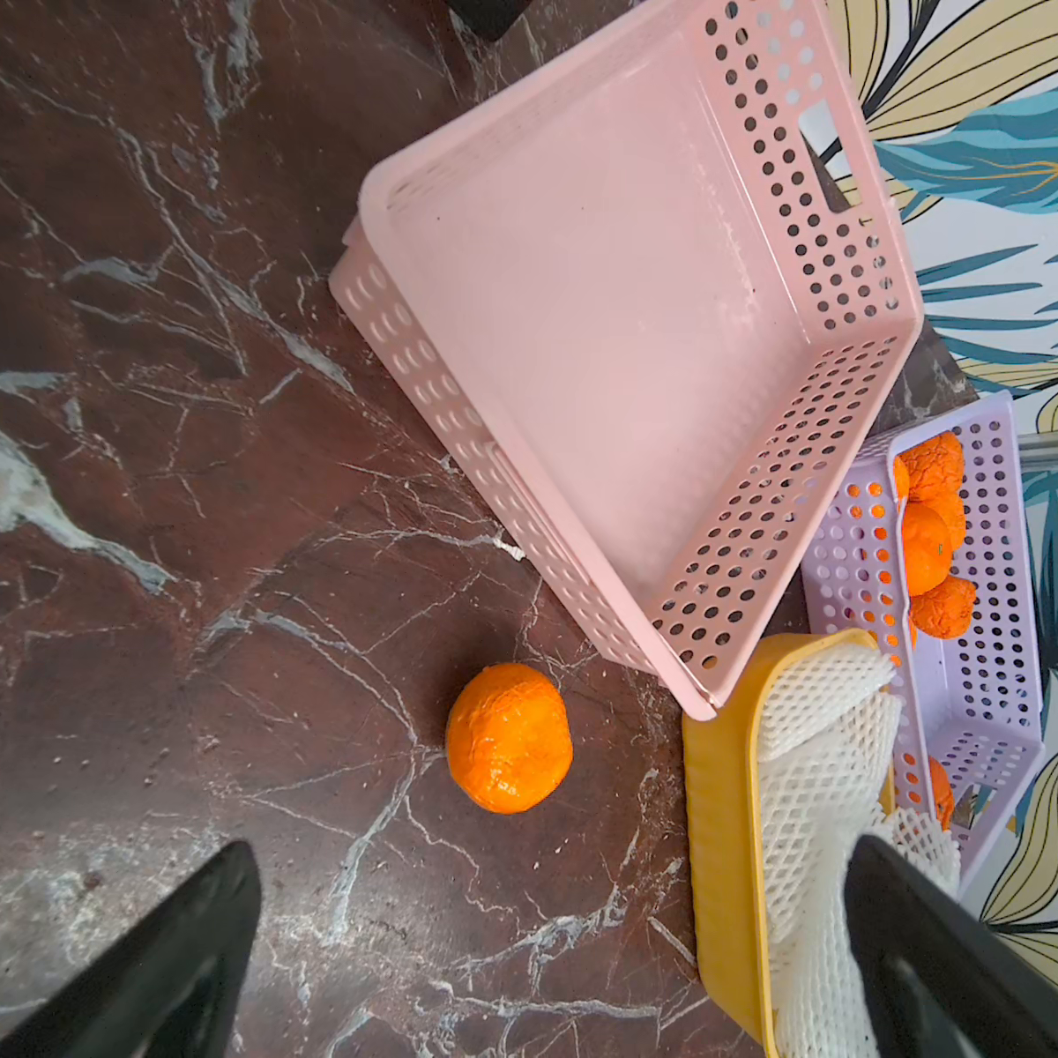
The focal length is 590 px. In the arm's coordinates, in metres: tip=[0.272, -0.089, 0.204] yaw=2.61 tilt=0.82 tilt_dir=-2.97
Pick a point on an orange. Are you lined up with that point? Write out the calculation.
Orange: at (509, 725)
Going straight down, the gripper lands at: (256, 672)
Gap right in the image ≈ 0.094 m
Gap up in the image ≈ -0.028 m
Image right, in the arm's axes = (cos(yaw), sin(yaw)) = (cos(2.61), sin(2.61)) = (-0.862, 0.507)
Image up, in the arm's axes = (-sin(yaw), cos(yaw)) = (-0.507, -0.862)
Move = gap right * image right + gap up * image up = 0.094 * (-0.862, 0.507) + (-0.028) * (-0.507, -0.862) = (-0.067, 0.072) m
New position = tip + move = (0.272, -0.089) + (-0.067, 0.072) = (0.205, -0.017) m
Length of the move = sqrt((-0.067)^2 + 0.072^2) = 0.098 m
Lined up (within 0.02 m)? 0.098 >= 0.02, so no
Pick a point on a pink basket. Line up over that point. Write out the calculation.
Pink basket: at (644, 332)
Going straight down, the gripper lands at: (256, 672)
Gap right in the image ≈ 0.218 m
Gap up in the image ≈ 0.171 m
Image right, in the arm's axes = (cos(yaw), sin(yaw)) = (cos(2.61), sin(2.61)) = (-0.862, 0.507)
Image up, in the arm's axes = (-sin(yaw), cos(yaw)) = (-0.507, -0.862)
Move = gap right * image right + gap up * image up = 0.218 * (-0.862, 0.507) + 0.171 * (-0.507, -0.862) = (-0.275, -0.037) m
New position = tip + move = (0.272, -0.089) + (-0.275, -0.037) = (-0.003, -0.126) m
Length of the move = sqrt((-0.275)^2 + (-0.037)^2) = 0.277 m
Lined up already (within 0.02 m)? 0.277 >= 0.02, so no
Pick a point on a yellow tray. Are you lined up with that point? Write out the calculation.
Yellow tray: at (720, 743)
Going straight down, the gripper lands at: (256, 672)
Gap right in the image ≈ 0.242 m
Gap up in the image ≈ -0.064 m
Image right, in the arm's axes = (cos(yaw), sin(yaw)) = (cos(2.61), sin(2.61)) = (-0.862, 0.507)
Image up, in the arm's axes = (-sin(yaw), cos(yaw)) = (-0.507, -0.862)
Move = gap right * image right + gap up * image up = 0.242 * (-0.862, 0.507) + (-0.064) * (-0.507, -0.862) = (-0.176, 0.178) m
New position = tip + move = (0.272, -0.089) + (-0.176, 0.178) = (0.096, 0.089) m
Length of the move = sqrt((-0.176)^2 + 0.178^2) = 0.250 m
Lined up (within 0.02 m)? 0.250 >= 0.02, so no
